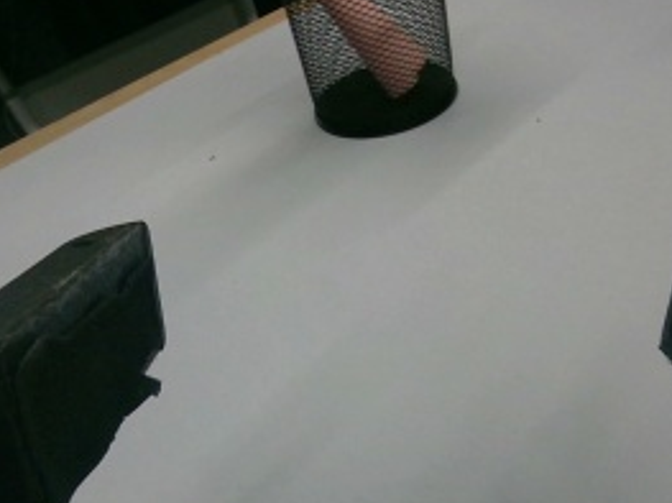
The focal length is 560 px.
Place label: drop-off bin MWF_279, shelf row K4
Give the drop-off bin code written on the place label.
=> The drop-off bin code is MWF_279.
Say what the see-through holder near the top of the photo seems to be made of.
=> Black metal mesh
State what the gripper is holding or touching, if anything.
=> The gripper isn't holding anything; its jaws are open with nothing between them.
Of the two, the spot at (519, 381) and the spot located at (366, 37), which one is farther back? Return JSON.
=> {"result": "spot located at (366, 37)"}
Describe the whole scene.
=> A white tabletop fills most of the view, with a tan edge and a dark background at the upper left. Near the top stands a black mesh holder with a pinkish, stick-like object leaning inside it. Dark gripper jaws show at the left and right edges of the photo.
